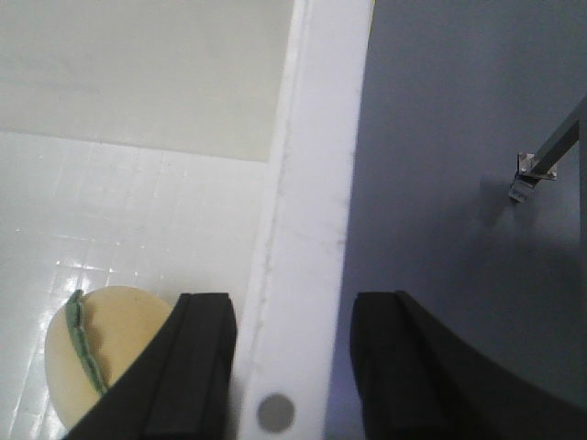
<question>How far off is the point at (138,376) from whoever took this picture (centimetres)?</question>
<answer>8.2</answer>
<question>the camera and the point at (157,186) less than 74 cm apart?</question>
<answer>Yes.</answer>
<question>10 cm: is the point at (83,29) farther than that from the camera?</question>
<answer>Yes.</answer>
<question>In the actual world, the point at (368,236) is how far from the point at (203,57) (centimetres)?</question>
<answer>97.9</answer>
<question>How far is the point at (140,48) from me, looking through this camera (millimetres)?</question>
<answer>230</answer>
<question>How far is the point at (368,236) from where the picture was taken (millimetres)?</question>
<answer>1166</answer>
